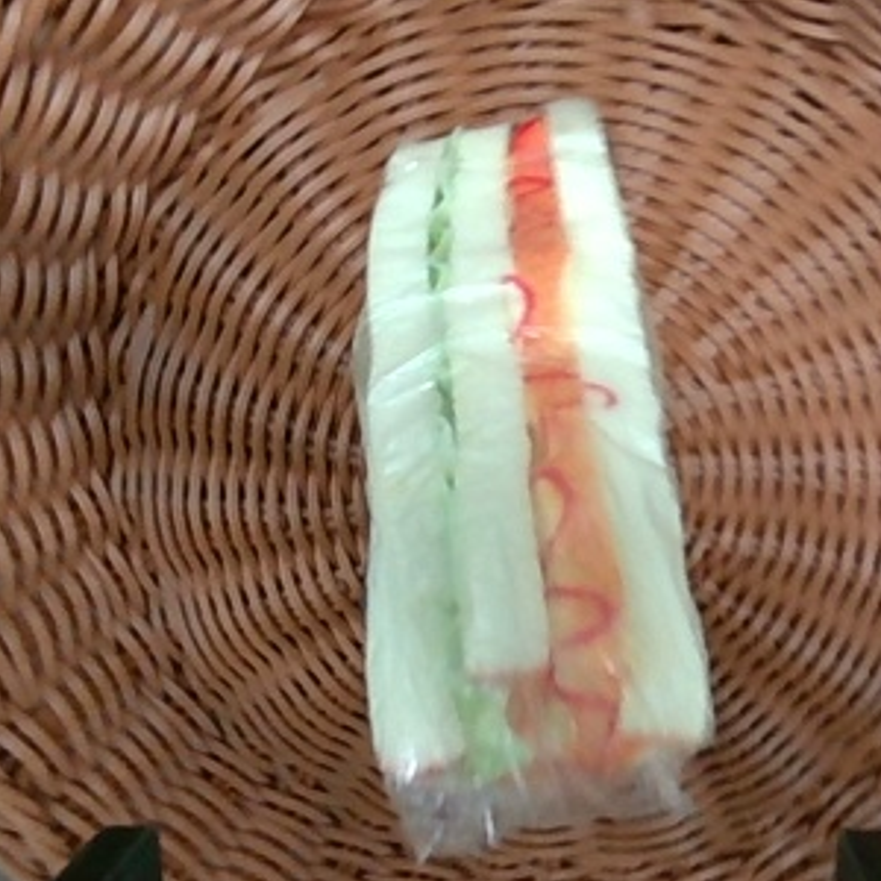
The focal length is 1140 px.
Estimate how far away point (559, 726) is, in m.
0.159
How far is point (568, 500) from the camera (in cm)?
16.7
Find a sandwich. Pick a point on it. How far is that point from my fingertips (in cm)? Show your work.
Where the fingertips would meet: at (507, 847), depth ≈ 16.3 cm
Sandwich: at (527, 483), depth ≈ 16.7 cm
Ahead = object depth - fingertip depth = 16.7 - 16.3 = 0.4 cm
Right of the fingertips ≈ 0.3 cm
Down from the fingertips ≈ -5.2 cm
Total distance = sqrt(ahead^2 + right^2 + down^2) = sqrt(0.4^2 + 0.3^2 + (-5.2)^2) = 5.2 cm
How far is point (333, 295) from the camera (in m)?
0.266
